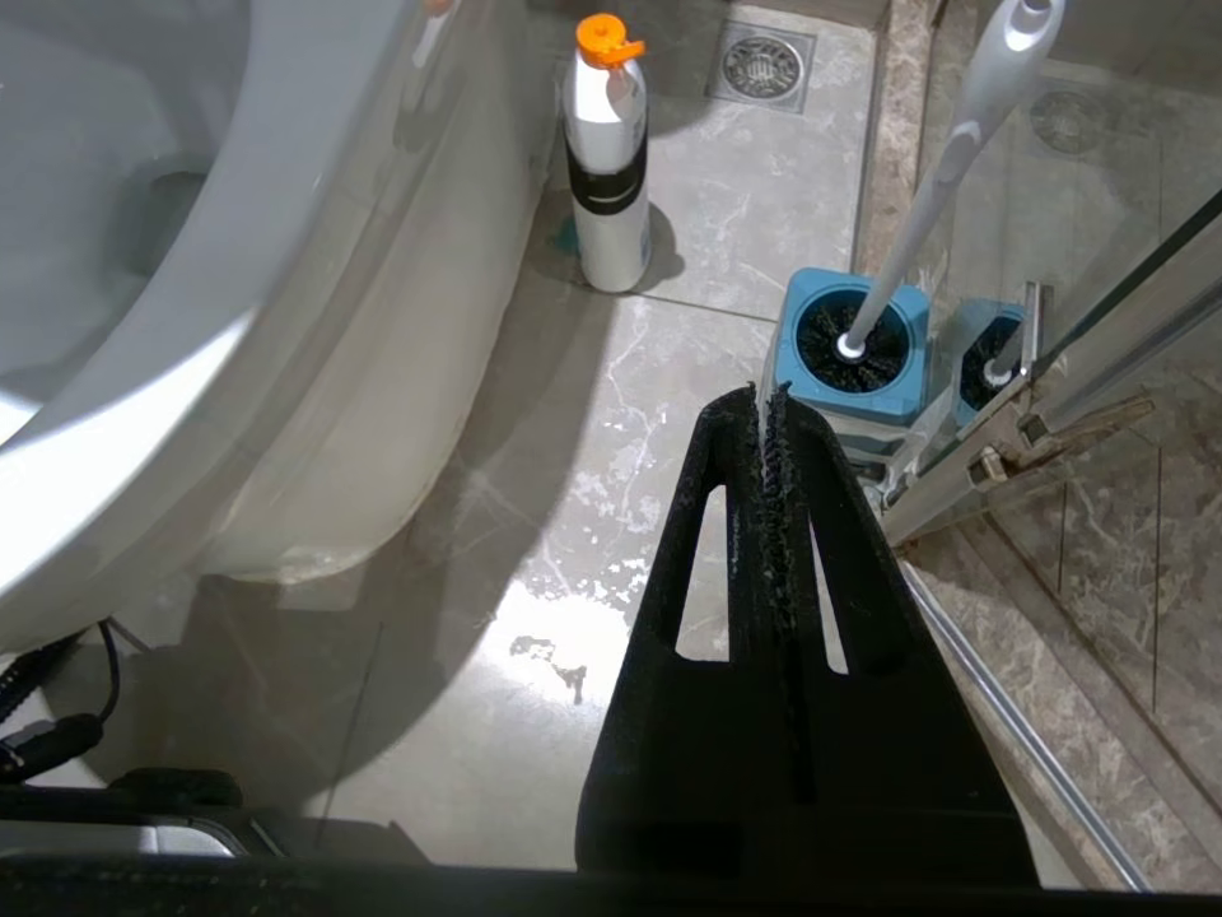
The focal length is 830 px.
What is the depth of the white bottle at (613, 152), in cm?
59.1
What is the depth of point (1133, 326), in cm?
30.1
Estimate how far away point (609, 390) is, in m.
0.729
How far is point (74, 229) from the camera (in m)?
0.508
